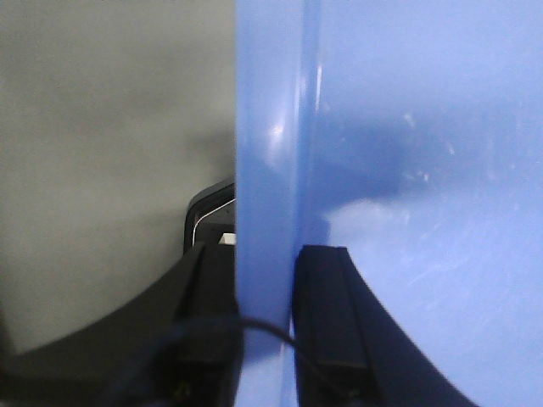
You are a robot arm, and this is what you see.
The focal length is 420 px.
Looking at this photo, what's the depth of the surface at column 476, row 340? Give it in cm. Roughly is fine. Digits only.
16
Looking at this photo, what's the depth of the surface at column 146, row 35? Give it in cm. Roughly is fine. Digits only.
100
Looking at this photo, what's the depth of the surface at column 181, row 51? Give it in cm. Roughly is fine. Digits only.
101
Looking at this photo, what's the depth of the surface at column 148, row 327? Give it in cm. Roughly is fine. Digits only.
7
Looking at this photo, what's the depth of the surface at column 380, row 364? Give it in cm. Roughly is fine. Digits only.
7
Looking at this photo, what's the depth of the surface at column 50, row 302? Give it in cm. Roughly is fine. Digits only.
95
Please tell me the depth of the surface at column 211, row 379 as seen from the camera. Give it in cm. Roughly is fine. Digits only.
7
What is the direct line distance between the surface at column 148, row 327 and the surface at column 50, row 302? Give it in cm. Roughly is fine. Digits only.
101
